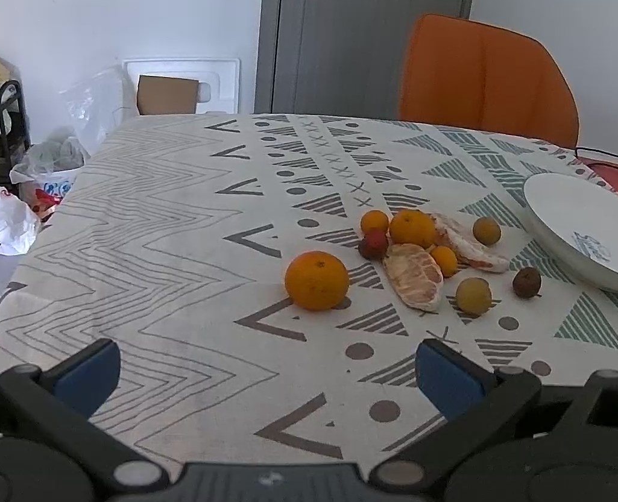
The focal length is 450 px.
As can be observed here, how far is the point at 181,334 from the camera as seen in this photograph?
0.274 m

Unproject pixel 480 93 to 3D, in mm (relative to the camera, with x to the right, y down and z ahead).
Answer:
(391, -347, 914)

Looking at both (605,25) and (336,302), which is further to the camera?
(605,25)

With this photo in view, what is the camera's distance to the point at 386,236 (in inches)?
15.08

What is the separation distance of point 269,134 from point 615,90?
1.082 meters

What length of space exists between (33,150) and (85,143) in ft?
0.735

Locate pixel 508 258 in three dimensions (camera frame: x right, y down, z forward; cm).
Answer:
(18.7, 0.8, 39.2)

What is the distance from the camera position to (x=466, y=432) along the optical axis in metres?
0.073

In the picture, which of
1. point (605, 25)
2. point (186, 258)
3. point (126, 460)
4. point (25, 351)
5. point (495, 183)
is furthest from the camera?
point (605, 25)

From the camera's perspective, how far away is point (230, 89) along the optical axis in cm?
171.1

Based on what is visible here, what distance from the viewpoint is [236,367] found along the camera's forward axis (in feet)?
0.849

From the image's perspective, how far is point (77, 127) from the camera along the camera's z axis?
150.1cm

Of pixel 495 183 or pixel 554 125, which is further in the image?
pixel 554 125

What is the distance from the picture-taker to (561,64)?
121.4 centimetres

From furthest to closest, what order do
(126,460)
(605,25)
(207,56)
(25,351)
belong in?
1. (207,56)
2. (605,25)
3. (25,351)
4. (126,460)

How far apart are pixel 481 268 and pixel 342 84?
5.223 ft

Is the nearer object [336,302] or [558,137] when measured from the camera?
[336,302]

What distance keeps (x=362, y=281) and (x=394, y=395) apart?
0.352 feet

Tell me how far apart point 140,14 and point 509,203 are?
158.2 cm

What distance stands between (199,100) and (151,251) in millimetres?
1541

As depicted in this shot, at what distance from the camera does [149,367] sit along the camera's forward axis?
0.814 ft

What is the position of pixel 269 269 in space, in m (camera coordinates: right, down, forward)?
(-0.030, 0.014, 0.340)

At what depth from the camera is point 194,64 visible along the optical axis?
162.7 centimetres
